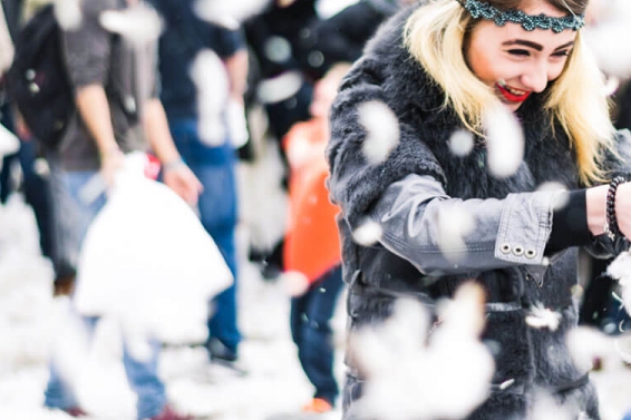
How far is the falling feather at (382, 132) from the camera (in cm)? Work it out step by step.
Endpoints: (372, 100), (380, 163)
Real size ≈ 11.2 cm
Size in pixels = √((380 − 372)² + (163 − 100)²) = 64 px
Focal length ≈ 1140 px
Depth = focal length × real size ÷ size in pixels = 1140 × 11.2 ÷ 64 = 199.5 cm
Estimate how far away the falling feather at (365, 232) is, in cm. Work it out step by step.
Endpoints: (356, 242), (379, 225)
Real size ≈ 5.0 cm
Size in pixels = √((379 − 356)² + (242 − 225)²) = 29 px
Depth = focal length × real size ÷ size in pixels = 1140 × 5.0 ÷ 29 = 196.6 cm
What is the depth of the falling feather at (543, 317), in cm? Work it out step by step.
Endpoints: (528, 311), (558, 326)
Real size ≈ 6.3 cm
Size in pixels = √((558 − 528)² + (326 − 311)²) = 34 px
Depth = focal length × real size ÷ size in pixels = 1140 × 6.3 ÷ 34 = 211.2 cm
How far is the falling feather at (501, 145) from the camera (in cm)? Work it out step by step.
Endpoints: (499, 103), (507, 177)
Real size ≈ 14.0 cm
Size in pixels = √((507 − 499)² + (177 − 103)²) = 74 px
Depth = focal length × real size ÷ size in pixels = 1140 × 14.0 ÷ 74 = 215.7 cm
